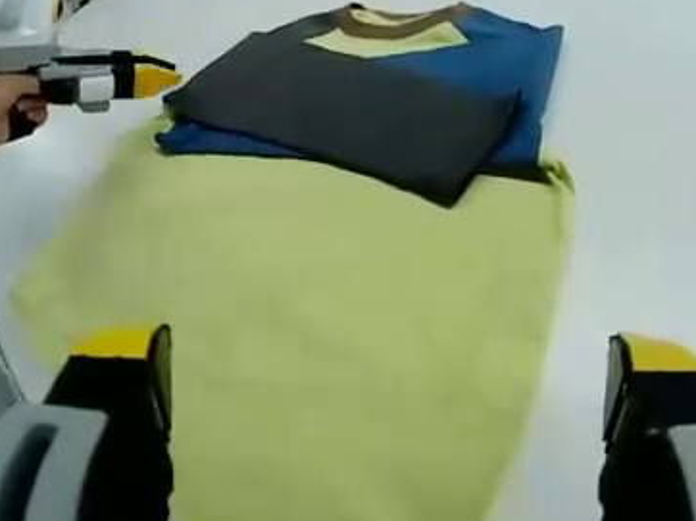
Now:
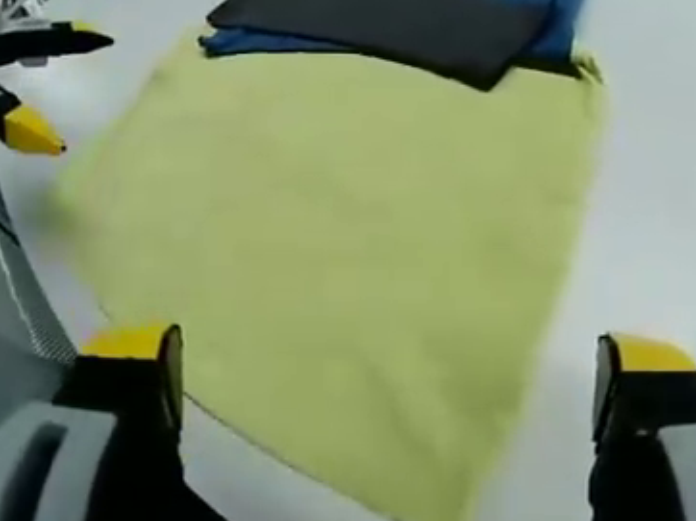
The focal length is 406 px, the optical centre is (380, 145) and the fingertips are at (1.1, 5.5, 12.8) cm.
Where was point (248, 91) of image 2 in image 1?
[205, 200]
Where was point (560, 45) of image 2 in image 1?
[527, 148]
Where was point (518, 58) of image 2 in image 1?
[482, 167]
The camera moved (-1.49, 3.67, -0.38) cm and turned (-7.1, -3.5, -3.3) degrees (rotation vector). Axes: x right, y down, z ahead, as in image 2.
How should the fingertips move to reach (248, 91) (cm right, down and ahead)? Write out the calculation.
Same point in image 1: (205, 200)
Lens distortion: too large to triangulate
Estimated depth ≈ 27.0 cm
Right of the camera ≈ -9.1 cm
Down from the camera ≈ -3.8 cm
Offset = (right, down, depth) - fingertips = (-9.1, -3.8, 27.0) - (1.1, 5.5, 12.8) = (-10.2, -9.3, 14.2) cm
Would closing now pinch that exact spot? no
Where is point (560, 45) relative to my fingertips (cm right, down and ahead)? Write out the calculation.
Same point in image 1: (527, 148)
Lens distortion: too large to triangulate
Estimated depth ≈ 21.9 cm
Right of the camera ≈ 10.7 cm
Down from the camera ≈ -6.0 cm
Offset = (right, down, depth) - fingertips = (10.7, -6.0, 21.9) - (1.1, 5.5, 12.8) = (9.6, -11.5, 9.1) cm
Would closing now pinch that exact spot? no
